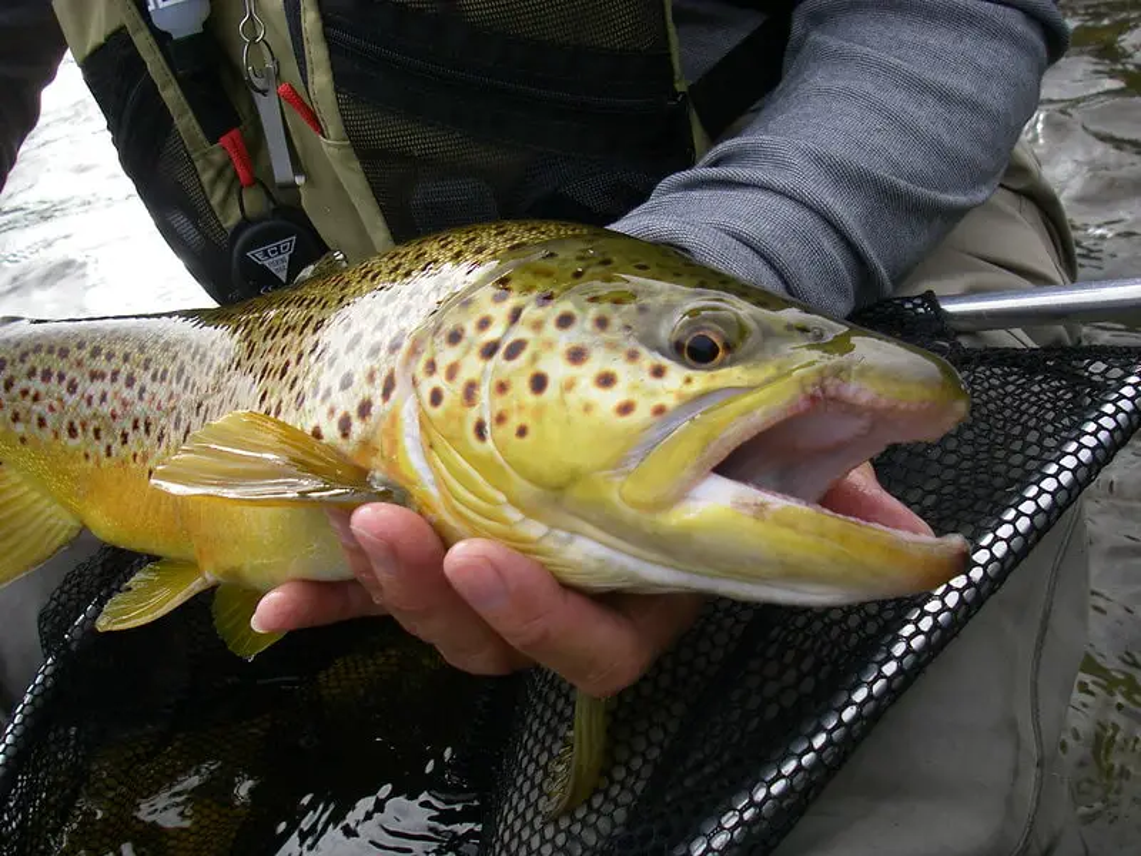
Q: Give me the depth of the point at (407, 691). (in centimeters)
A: 56.2 cm
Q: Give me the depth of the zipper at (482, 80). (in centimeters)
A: 58.5 cm
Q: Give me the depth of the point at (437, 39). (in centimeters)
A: 57.4 cm
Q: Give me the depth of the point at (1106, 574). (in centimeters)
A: 72.3 cm
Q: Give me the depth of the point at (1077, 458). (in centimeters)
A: 42.6 cm
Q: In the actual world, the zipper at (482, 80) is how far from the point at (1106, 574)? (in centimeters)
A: 39.2 cm
